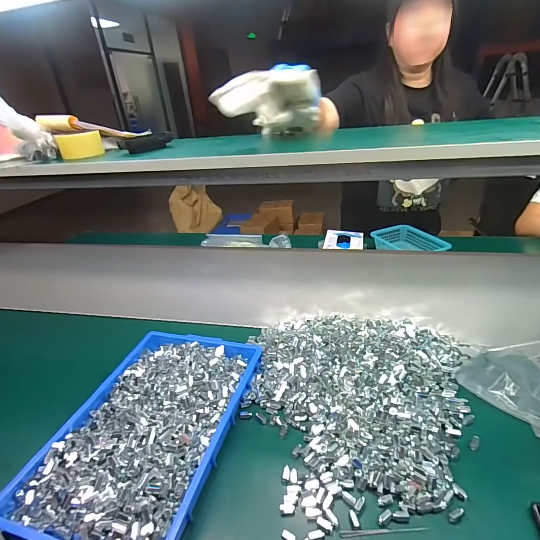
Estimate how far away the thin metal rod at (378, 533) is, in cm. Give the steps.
Edges: (338, 534), (428, 529)
Physical size ≈ 12.1 cm
Apparent size = sqrt((428 - 338)^2 + (534 - 529)^2) = 90 px
Focal length ≈ 340 px
Depth = focal length * physical size / apparent size = 340 * 12.1 / 90 = 45.7 cm
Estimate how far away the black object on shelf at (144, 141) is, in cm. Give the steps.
Edges: (119, 148), (172, 138)
Physical size ≈ 11.3 cm
Apparent size = sqrt((172 - 119)^2 + (148 - 138)^2) = 54 px
Depth = focal length * physical size / apparent size = 340 * 11.3 / 54 = 71.1 cm
